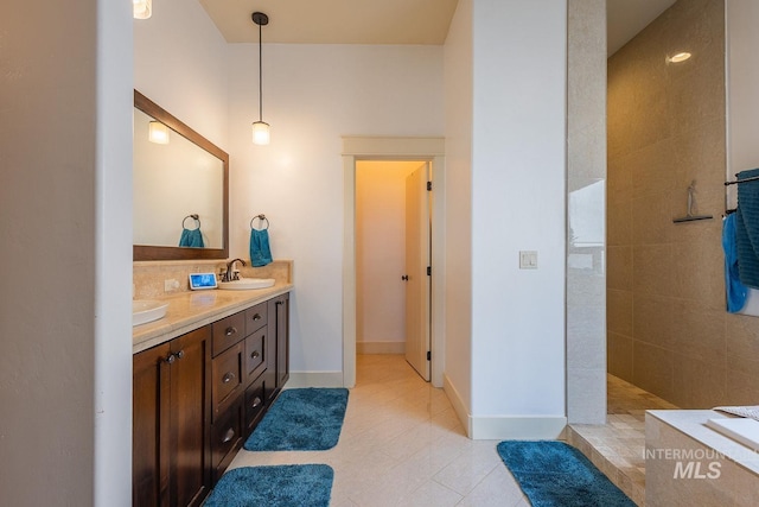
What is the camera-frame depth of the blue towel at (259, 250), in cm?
269.1
